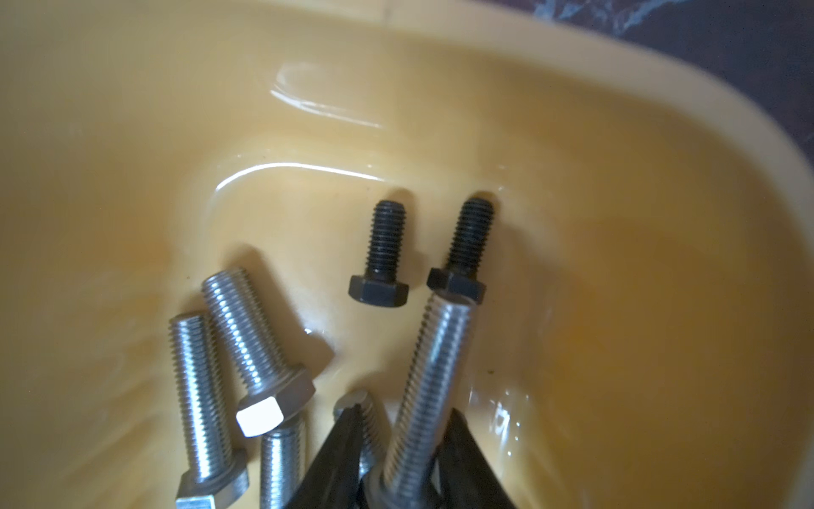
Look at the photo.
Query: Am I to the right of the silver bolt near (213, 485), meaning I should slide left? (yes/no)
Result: yes
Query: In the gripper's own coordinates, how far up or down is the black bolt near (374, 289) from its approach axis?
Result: It's 38 mm up.
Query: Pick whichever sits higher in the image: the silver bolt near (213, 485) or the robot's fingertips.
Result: The robot's fingertips are higher in the image.
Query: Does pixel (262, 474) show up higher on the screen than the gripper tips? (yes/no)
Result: No.
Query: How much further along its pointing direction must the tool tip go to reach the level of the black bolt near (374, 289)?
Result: 15 mm ahead.
